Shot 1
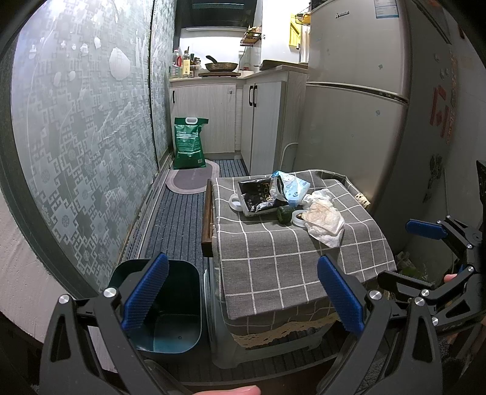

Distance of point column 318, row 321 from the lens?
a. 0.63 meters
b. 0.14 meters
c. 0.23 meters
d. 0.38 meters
c.
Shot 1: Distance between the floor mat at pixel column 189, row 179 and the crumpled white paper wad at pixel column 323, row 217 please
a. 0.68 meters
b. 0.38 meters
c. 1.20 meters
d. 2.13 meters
c.
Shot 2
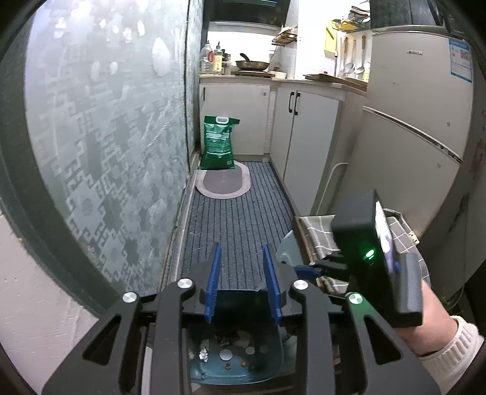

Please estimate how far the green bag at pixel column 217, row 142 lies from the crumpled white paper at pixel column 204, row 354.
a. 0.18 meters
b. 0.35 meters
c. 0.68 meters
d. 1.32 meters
d.
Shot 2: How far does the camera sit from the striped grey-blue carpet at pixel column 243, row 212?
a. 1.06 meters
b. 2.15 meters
a.
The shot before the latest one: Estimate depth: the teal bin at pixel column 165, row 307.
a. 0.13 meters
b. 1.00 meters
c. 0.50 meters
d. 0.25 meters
c.
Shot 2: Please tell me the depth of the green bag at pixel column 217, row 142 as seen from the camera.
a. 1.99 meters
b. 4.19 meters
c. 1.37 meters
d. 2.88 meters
c.
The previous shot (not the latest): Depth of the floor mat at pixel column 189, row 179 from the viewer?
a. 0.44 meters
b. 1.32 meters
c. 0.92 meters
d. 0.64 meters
b.
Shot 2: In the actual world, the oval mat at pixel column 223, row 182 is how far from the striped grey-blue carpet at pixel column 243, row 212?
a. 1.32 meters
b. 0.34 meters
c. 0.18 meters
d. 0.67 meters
b.
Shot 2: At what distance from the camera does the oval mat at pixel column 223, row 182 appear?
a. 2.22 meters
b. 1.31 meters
b.
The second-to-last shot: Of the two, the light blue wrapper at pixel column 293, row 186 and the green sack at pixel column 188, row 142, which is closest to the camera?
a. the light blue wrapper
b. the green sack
a.
